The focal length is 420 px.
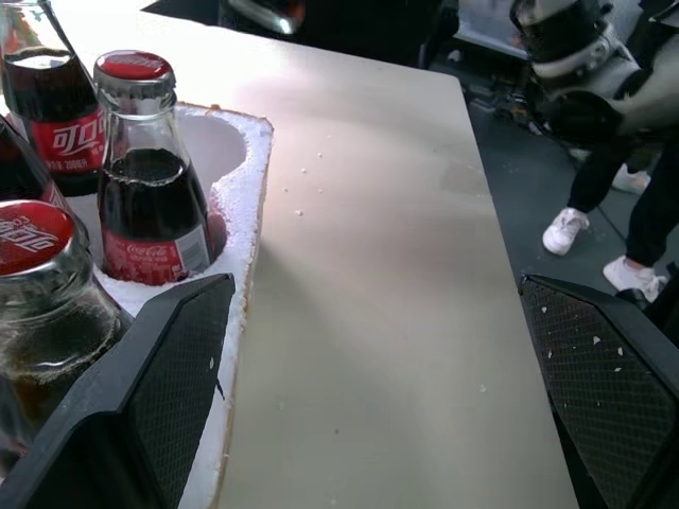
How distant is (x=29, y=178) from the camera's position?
0.629 ft

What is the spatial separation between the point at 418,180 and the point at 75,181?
0.32 meters

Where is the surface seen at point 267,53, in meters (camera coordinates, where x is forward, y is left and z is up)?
(0.606, 0.103, 0.297)

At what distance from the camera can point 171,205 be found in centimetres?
18.4

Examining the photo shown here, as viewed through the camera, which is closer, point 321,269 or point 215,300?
point 215,300

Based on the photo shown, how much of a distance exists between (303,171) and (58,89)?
0.763ft

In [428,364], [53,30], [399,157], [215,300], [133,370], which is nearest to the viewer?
[133,370]

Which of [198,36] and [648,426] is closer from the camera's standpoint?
[648,426]

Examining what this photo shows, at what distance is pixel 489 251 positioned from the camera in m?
0.40

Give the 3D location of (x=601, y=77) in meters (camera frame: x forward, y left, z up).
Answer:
(0.333, -0.211, 0.144)

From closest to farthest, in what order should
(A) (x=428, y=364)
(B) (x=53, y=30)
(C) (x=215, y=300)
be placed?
(C) (x=215, y=300) → (B) (x=53, y=30) → (A) (x=428, y=364)

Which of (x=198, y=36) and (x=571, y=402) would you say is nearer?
(x=571, y=402)

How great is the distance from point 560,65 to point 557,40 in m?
0.02

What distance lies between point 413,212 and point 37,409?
34.9cm

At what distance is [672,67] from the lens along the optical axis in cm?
30.7

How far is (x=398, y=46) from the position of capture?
81.3cm

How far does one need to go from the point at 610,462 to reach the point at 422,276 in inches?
11.48

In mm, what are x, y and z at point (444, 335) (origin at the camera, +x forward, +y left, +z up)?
(320, -80, -60)

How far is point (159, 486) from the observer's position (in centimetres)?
6.4

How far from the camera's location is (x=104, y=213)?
0.18 metres

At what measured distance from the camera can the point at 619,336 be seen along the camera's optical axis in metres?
0.07

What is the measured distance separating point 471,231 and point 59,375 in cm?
36.9

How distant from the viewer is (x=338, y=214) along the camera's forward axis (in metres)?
0.39
